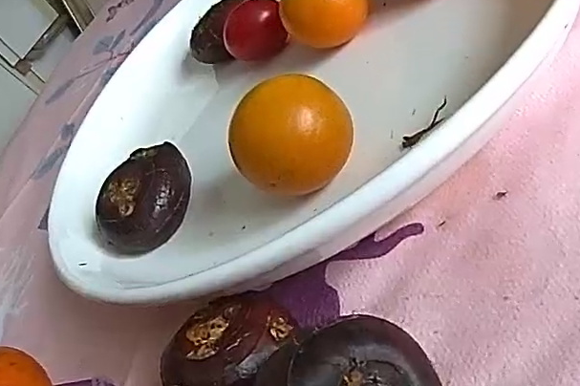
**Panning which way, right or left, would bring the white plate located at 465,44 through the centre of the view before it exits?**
Right.

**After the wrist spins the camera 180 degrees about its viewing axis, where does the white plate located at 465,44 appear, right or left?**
Left.

